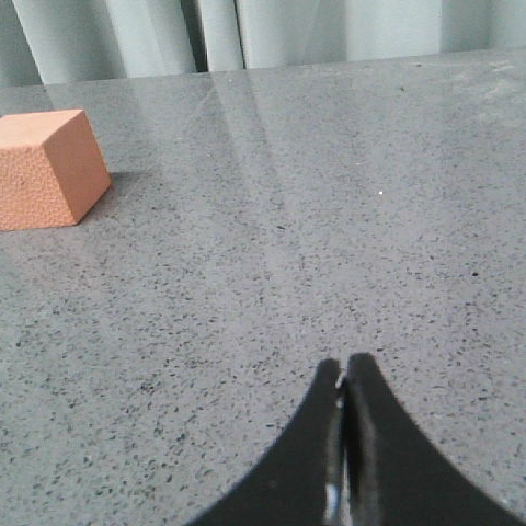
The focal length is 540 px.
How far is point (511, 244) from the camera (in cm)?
30.4
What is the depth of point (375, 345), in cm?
24.8
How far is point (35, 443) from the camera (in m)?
0.221
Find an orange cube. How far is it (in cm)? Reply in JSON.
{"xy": [52, 169], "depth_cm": 34.3}
